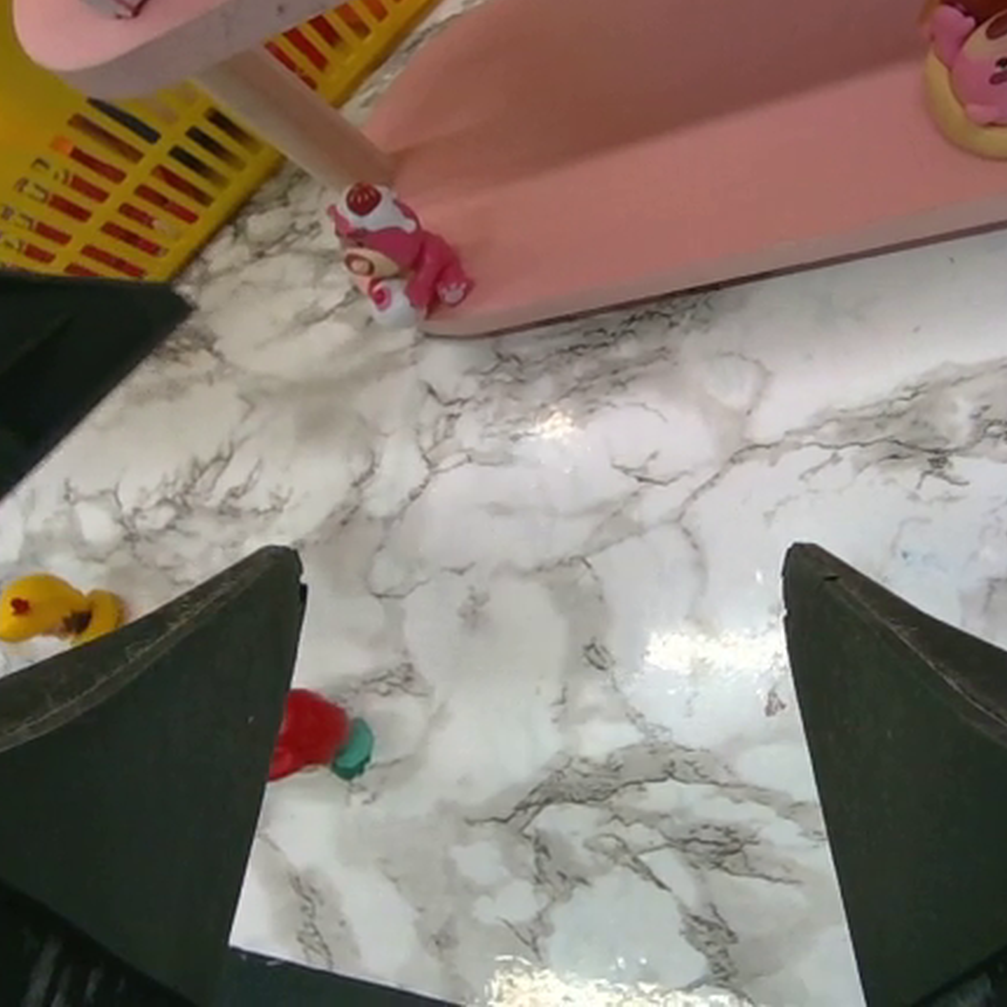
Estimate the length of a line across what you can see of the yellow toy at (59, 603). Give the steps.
Real size ≈ 2.8 cm
Edges: (58, 635), (60, 578)
Size in the image = √((60 − 58)² + (635 − 578)²) = 57 px
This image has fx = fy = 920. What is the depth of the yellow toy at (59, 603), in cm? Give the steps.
Distance = focal length × real size / size in the image = 920 × 2.8 / 57 = 45.2 cm
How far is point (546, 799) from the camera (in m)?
0.33
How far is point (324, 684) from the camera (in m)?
0.40
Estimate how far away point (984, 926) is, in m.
0.08
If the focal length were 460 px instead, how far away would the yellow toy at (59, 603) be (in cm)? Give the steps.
Distance = focal length × real size / size in the image = 460 × 2.8 / 57 = 22.6 cm
